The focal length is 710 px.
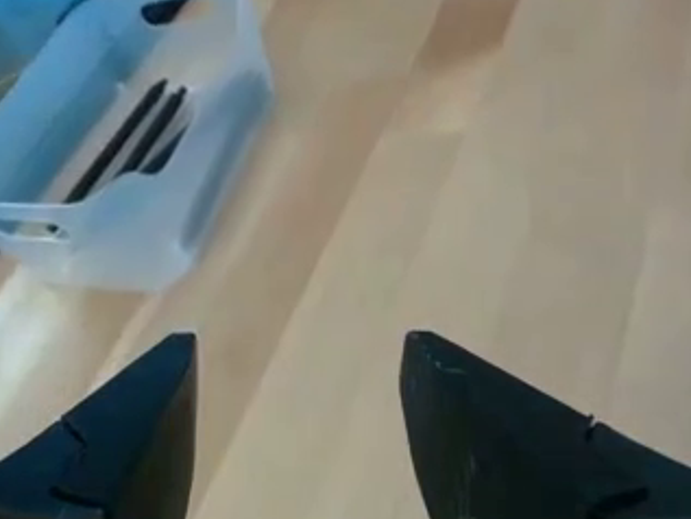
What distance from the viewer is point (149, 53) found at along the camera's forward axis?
50.3cm

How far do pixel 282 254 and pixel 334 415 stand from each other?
10.1 centimetres

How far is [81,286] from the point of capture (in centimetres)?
39.9

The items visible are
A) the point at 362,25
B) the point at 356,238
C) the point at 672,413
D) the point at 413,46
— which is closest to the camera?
the point at 672,413

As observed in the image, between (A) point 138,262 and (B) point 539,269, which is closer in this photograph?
(B) point 539,269

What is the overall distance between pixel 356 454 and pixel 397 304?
0.074 m

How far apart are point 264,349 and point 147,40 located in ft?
0.908

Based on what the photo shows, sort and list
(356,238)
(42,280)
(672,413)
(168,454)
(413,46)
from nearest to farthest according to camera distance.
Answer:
1. (168,454)
2. (672,413)
3. (356,238)
4. (42,280)
5. (413,46)

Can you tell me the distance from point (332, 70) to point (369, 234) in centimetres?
15.0

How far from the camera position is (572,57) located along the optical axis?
0.397 metres

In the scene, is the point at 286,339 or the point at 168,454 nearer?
the point at 168,454

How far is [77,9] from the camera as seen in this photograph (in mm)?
453

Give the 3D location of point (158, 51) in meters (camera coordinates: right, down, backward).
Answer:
(-0.138, -0.153, -0.502)

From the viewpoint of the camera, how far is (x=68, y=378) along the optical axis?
0.359 m

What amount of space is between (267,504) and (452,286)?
0.408 feet

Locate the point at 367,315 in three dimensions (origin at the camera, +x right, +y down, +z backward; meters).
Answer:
(0.009, 0.025, -0.329)

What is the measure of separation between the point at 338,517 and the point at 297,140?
0.230 meters

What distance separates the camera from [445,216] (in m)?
0.353

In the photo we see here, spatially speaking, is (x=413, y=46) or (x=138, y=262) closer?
(x=138, y=262)

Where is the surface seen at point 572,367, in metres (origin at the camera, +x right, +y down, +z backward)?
(0.085, 0.041, -0.286)

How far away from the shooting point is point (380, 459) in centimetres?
28.3

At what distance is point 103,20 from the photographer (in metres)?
0.469

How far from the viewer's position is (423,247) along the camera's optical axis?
0.345 metres
